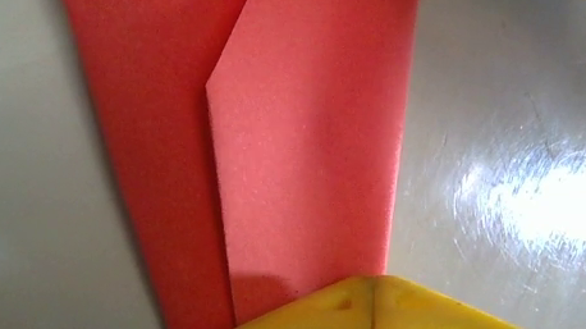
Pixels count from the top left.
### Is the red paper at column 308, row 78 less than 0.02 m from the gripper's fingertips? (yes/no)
no

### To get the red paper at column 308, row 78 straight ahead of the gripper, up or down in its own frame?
up

